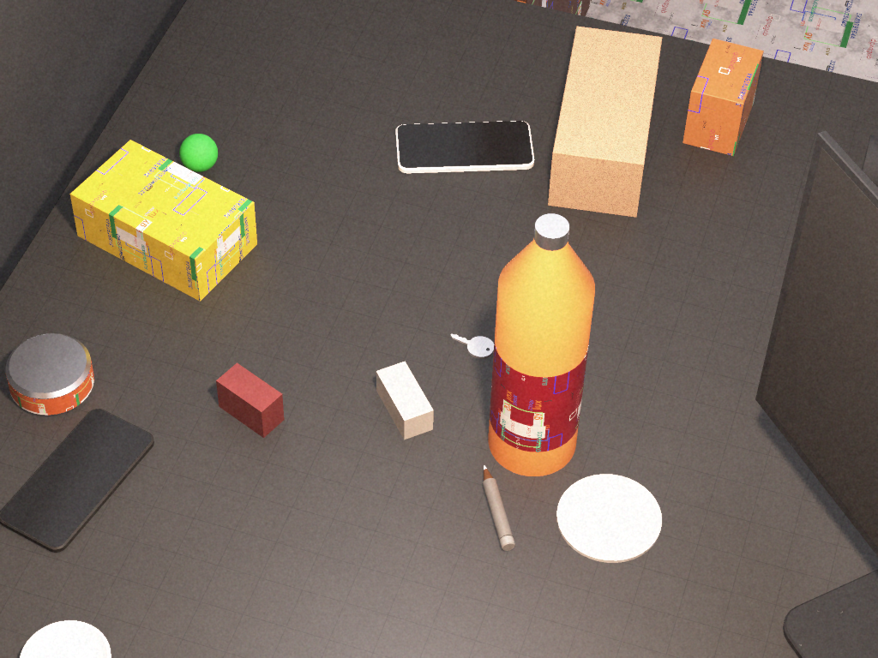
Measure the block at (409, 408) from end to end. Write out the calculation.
True size ≈ 7.6 cm
Opposite edges: (386, 367), (423, 432)
Apparent size = √((423 - 386)² + (432 - 367)²) = 75 px
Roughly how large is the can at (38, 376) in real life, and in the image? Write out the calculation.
True size ≈ 8.3 cm
Opposite edges: (9, 384), (91, 364)
Apparent size = √((91 - 9)² + (384 - 364)²) = 84 px
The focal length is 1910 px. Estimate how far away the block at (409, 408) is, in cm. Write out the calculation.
Distance = focal length × true size / apparent size = 1910 × 7.6 / 75 = 193.5 cm
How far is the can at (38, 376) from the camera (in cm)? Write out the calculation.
Distance = focal length × true size / apparent size = 1910 × 8.3 / 84 = 188.7 cm
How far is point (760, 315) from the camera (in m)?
2.024
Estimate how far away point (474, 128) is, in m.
2.189
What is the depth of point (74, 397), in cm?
191.0
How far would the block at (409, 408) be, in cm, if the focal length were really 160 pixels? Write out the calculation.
Distance = focal length × true size / apparent size = 160 × 7.6 / 75 = 16.2 cm
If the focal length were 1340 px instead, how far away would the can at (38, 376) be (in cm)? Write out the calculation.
Distance = focal length × true size / apparent size = 1340 × 8.3 / 84 = 132.4 cm
